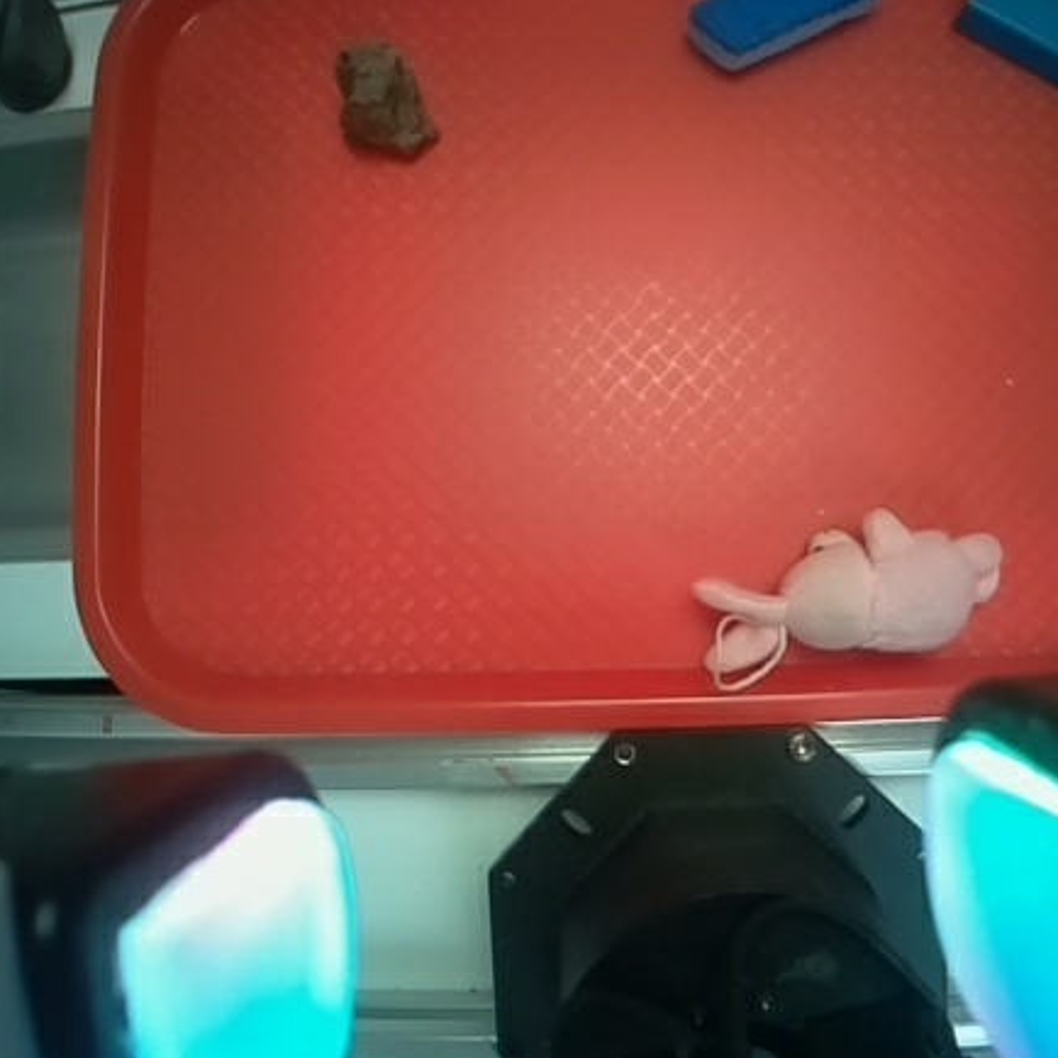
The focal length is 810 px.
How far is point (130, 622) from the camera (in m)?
0.27
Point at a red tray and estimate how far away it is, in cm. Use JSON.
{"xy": [637, 357], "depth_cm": 28.5}
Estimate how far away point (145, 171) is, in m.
0.28
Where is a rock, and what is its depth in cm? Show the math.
Location: (383, 103)
Edge pixels: (355, 44), (401, 159)
Size in the image = √((401 − 355)² + (159 − 44)²) = 124 px
Actual size ≈ 3.9 cm
Distance = focal length × actual size ÷ size in the image = 810 × 3.9 ÷ 124 = 25.5 cm
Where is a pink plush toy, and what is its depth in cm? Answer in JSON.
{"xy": [873, 593], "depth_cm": 26.0}
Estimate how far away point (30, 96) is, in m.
0.28
